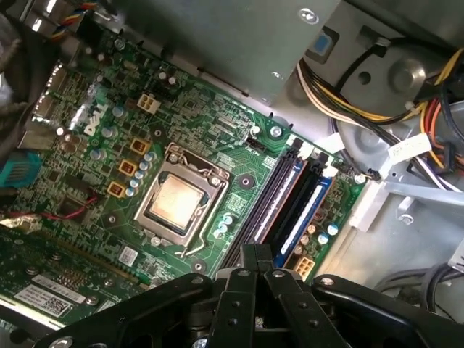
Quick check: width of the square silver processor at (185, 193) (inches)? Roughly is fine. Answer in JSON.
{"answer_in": 2}

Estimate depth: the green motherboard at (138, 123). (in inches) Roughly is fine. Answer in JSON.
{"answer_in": 8}

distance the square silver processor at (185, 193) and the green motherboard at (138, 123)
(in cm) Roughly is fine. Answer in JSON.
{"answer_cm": 6}

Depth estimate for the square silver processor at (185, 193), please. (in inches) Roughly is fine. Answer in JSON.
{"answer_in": 8}

